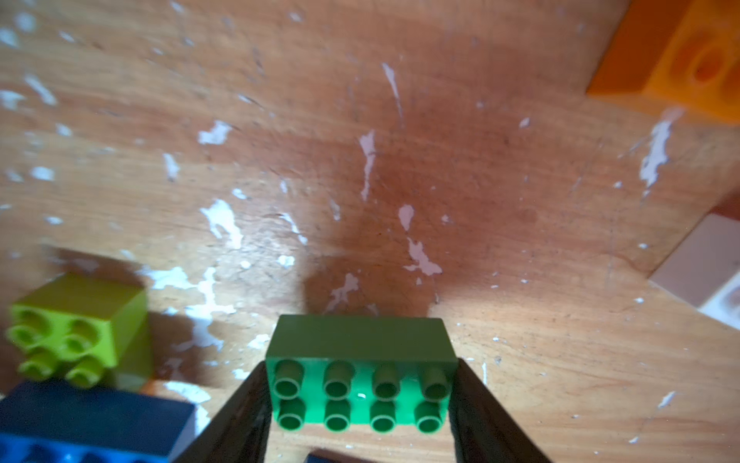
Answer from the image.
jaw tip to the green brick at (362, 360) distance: 0.019 meters
